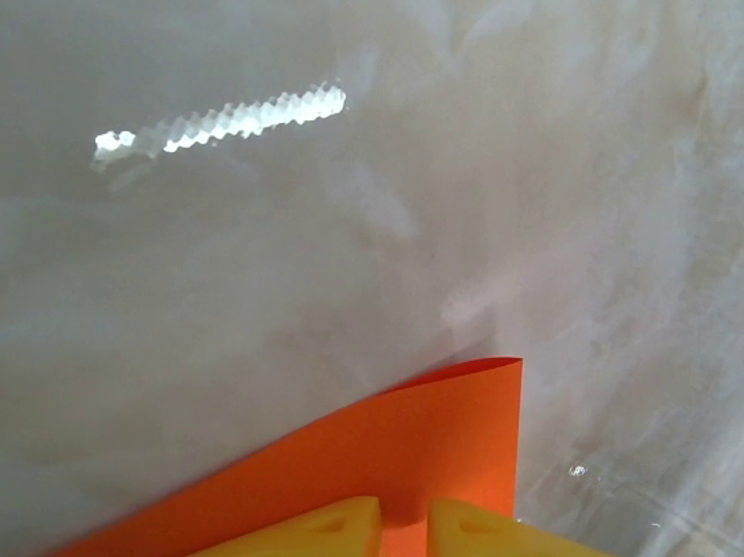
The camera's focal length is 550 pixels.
What's the fingertip-to-target distance if the target is the orange paper at (432, 437), in cm?
Approx. 1.6 centimetres.
